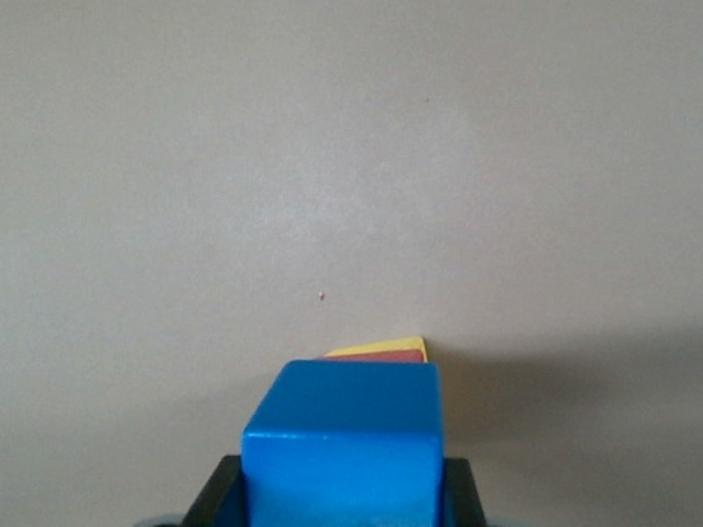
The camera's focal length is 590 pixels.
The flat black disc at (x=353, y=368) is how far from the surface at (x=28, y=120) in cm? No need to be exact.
No flat black disc in view, so I can't say.
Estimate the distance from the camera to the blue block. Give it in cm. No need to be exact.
It's about 14 cm away.
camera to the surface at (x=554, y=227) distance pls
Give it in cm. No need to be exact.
The camera is 29 cm from the surface at (x=554, y=227).
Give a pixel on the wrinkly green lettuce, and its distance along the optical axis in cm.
I can't tell, because I don't see any wrinkly green lettuce.
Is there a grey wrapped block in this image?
no
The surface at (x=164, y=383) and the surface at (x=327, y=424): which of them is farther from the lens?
It would be the surface at (x=164, y=383).
